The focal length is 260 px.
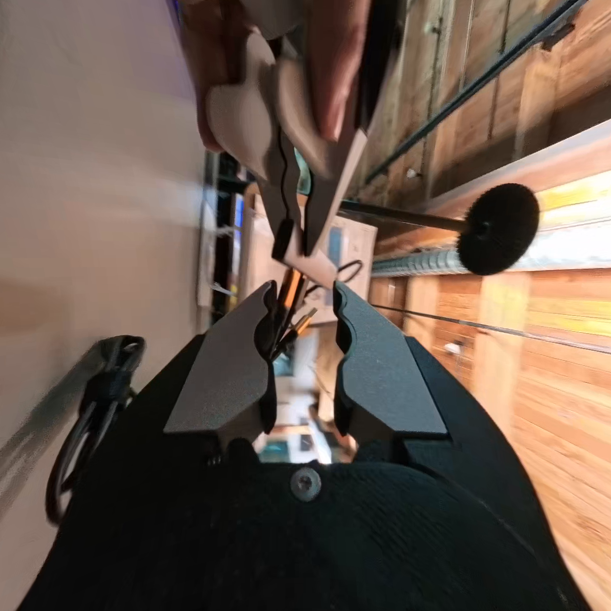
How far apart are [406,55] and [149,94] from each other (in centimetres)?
641.5

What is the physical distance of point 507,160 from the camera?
2.752 m

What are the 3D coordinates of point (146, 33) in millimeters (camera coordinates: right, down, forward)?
(-146, -250, 235)

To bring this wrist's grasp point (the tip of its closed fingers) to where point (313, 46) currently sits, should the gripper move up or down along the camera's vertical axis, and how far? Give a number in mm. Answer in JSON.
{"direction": "up", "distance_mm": 82}

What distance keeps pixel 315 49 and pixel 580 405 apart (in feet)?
10.012

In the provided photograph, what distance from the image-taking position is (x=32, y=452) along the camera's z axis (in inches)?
5.45

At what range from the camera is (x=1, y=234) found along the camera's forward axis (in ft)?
0.370

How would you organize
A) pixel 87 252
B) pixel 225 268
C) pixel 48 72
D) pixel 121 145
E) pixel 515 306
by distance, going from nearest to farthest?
pixel 48 72, pixel 87 252, pixel 121 145, pixel 225 268, pixel 515 306

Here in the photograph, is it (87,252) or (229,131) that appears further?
(87,252)

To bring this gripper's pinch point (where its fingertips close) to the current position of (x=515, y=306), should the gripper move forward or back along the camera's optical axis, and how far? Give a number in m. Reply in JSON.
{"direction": "forward", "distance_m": 2.317}

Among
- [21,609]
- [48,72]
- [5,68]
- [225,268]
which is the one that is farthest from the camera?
[225,268]

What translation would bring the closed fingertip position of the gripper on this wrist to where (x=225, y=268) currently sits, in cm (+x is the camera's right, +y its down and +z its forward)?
(-25.2, -10.3, 65.3)

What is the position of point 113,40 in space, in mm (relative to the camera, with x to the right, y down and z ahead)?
(-139, -192, 185)

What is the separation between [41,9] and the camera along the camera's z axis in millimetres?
125

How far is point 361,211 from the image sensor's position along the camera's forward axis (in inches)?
40.68

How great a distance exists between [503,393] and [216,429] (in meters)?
3.264

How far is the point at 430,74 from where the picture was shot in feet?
13.667

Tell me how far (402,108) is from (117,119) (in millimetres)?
5935

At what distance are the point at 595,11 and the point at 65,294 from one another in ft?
13.033

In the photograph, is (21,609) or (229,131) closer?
(21,609)

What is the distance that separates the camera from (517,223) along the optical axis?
1.052 metres

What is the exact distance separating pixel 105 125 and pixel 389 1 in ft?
0.633

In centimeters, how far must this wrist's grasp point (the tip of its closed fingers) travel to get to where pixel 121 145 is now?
19.2

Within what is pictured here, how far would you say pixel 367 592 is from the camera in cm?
3.8

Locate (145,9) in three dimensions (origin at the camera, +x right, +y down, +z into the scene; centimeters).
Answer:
(-14.4, -26.6, 23.0)

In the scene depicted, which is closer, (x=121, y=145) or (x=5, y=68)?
(x=5, y=68)

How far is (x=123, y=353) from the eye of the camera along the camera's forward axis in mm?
186
